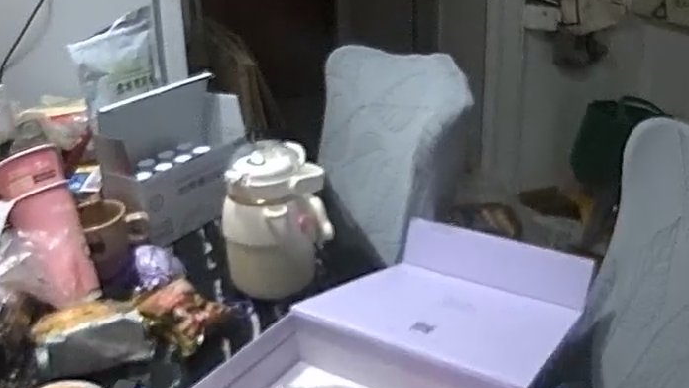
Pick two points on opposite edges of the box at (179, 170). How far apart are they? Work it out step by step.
True span ≈ 19.6 cm
Endpoints: (151, 91), (200, 227)
Apparent span = √((200 − 151)² + (227 − 91)²) = 145 px
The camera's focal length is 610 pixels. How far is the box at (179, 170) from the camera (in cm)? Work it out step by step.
Distance = focal length × true span ÷ apparent span = 610 × 19.6 ÷ 145 = 82.5 cm
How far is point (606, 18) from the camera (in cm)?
201.8
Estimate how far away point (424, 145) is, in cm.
65.5
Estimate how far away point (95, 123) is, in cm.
72.8
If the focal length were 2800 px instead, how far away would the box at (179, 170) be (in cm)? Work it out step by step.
Distance = focal length × true span ÷ apparent span = 2800 × 19.6 ÷ 145 = 378.5 cm
